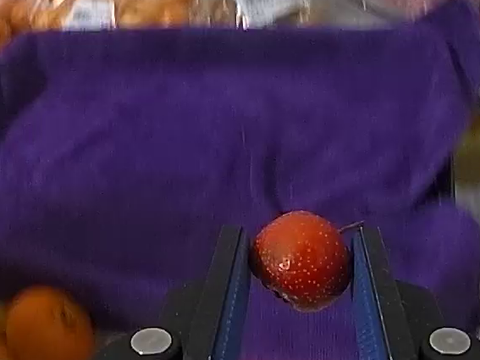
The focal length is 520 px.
Which would the camera see as farther away: the small red fruit @ (300, 257) or the orange @ (52, 338)? Return JSON.
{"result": "orange"}
What does the small red fruit @ (300, 257) measure across in millimeters? Return JSON.
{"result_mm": 19}
